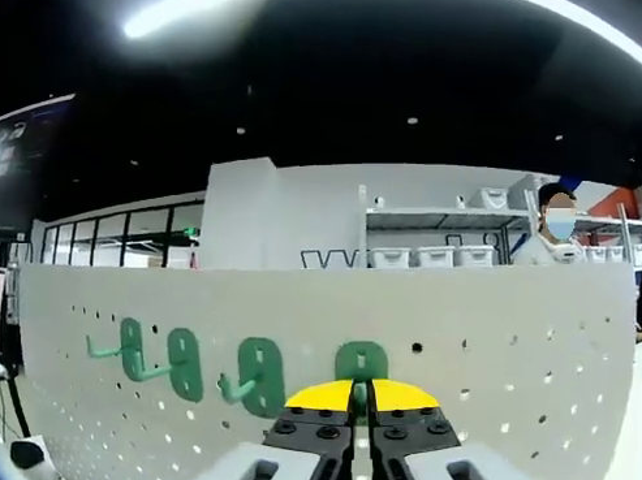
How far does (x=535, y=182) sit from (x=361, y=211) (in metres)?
1.800

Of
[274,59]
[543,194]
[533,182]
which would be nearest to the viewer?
[543,194]

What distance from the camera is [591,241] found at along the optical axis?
196.9cm

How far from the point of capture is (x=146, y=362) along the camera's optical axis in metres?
0.142

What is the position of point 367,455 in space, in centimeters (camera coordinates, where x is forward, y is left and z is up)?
(10.7, -2.0, -11.0)

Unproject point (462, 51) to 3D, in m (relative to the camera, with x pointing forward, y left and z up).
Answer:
(1.517, -1.006, 1.459)

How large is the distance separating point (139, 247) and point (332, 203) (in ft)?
10.904

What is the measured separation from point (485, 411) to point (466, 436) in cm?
1.7

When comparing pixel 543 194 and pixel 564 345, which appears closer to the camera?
pixel 564 345

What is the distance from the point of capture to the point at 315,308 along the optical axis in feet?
0.424

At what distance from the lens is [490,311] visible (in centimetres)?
11.3

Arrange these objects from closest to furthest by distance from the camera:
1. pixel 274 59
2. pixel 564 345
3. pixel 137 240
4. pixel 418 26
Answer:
pixel 564 345, pixel 418 26, pixel 274 59, pixel 137 240

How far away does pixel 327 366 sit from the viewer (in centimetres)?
12.2

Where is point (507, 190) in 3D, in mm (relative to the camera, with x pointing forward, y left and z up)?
(2224, -1800, 511)

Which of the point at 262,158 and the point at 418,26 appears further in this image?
the point at 262,158

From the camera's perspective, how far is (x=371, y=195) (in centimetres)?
275.4

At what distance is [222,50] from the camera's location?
5.513 ft

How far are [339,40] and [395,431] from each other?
7.133 feet

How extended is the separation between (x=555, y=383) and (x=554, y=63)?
2.648m

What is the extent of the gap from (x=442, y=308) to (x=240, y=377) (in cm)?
10.9

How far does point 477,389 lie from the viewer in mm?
105

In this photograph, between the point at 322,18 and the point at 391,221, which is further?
the point at 391,221

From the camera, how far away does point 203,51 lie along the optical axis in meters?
1.665
